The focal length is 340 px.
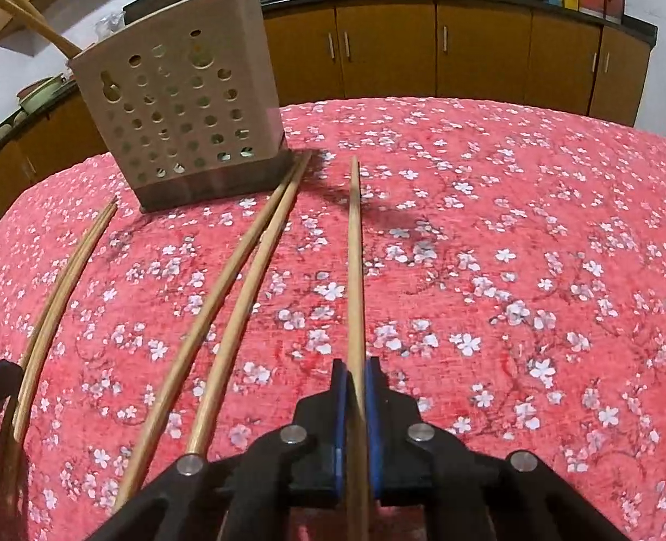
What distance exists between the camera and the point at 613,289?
0.436ft

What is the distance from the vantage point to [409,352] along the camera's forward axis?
132 mm

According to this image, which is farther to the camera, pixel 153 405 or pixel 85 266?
pixel 85 266

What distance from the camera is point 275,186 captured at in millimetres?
229

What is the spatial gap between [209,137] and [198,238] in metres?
0.07

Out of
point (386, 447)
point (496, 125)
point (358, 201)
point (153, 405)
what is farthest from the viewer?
point (496, 125)

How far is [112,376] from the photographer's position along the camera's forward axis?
14.1cm

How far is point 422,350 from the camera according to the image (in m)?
0.13

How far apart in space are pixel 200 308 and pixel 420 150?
0.19m

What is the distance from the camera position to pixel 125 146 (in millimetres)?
197

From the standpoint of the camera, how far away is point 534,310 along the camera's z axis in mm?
134

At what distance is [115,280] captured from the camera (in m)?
0.19

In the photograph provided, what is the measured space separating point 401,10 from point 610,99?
1114 mm

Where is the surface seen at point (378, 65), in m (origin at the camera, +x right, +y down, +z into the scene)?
(0.167, -0.814, 1.133)

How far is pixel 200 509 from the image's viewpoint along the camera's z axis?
0.05 m

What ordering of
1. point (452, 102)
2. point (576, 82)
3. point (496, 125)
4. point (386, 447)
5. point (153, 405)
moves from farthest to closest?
1. point (576, 82)
2. point (452, 102)
3. point (496, 125)
4. point (153, 405)
5. point (386, 447)

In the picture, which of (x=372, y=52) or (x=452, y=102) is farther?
(x=372, y=52)

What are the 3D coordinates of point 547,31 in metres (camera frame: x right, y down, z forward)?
(0.864, -1.025, 0.901)

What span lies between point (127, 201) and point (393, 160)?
23.6 centimetres

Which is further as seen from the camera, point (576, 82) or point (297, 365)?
point (576, 82)

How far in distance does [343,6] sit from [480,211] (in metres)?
1.22

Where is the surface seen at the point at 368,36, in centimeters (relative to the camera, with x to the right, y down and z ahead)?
(11.6, -89.8, 104.1)

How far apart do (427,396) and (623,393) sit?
93 mm
